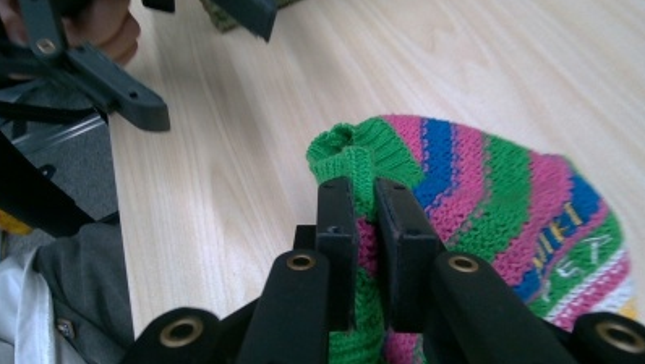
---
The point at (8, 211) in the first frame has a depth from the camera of 43.6cm.
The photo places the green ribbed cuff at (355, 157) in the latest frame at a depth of 12.0cm.
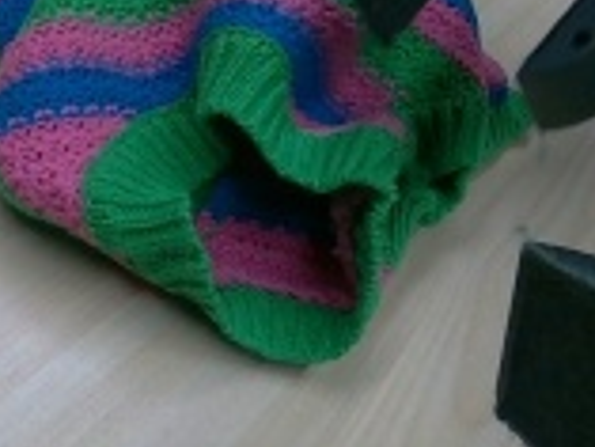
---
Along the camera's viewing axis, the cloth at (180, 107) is 19.7cm out.
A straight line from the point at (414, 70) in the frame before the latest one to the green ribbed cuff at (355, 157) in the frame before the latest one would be 14.3cm long.
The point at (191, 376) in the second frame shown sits 18.6cm from the camera.
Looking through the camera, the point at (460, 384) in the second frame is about 21.5cm away.
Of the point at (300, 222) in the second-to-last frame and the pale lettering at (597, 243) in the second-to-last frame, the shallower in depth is the pale lettering at (597, 243) in the second-to-last frame.
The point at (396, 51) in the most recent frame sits 22.2cm from the camera.
